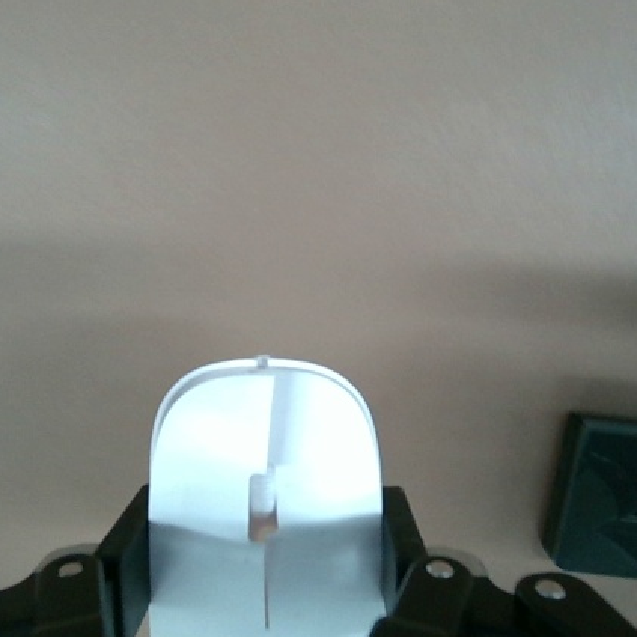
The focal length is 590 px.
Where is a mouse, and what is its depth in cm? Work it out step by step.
Pixel: (267, 479)
Edge pixels: (149, 512), (381, 512)
Size in pixels = 381 − 149 = 232 px
Actual size ≈ 5.4 cm
Depth = focal length × actual size / size in pixels = 590 × 5.4 / 232 = 13.7 cm
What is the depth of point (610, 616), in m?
0.100
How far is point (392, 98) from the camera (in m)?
0.276
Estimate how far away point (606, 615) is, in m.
0.100
